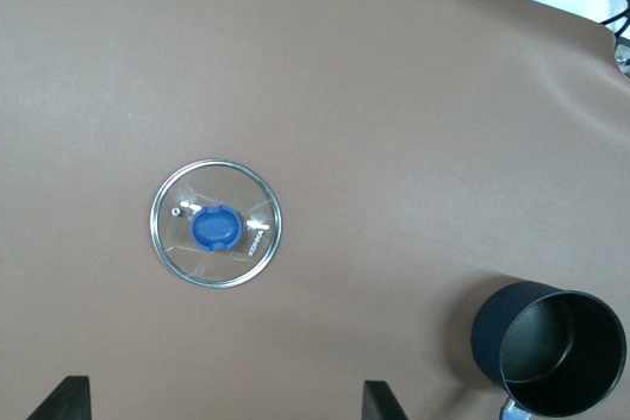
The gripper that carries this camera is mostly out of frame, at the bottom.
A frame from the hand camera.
Operator check: the blue knob left or right of TCP?
Left.

I'd like to know the vertical offset, gripper frame, from my fingers' line to the blue knob. Answer in centimetres.
Up by 3.4 cm.

Along the gripper's pointing direction, how far is the fingertip plane from the blue knob? Answer in centimetres.
Approximately 40.5 cm.

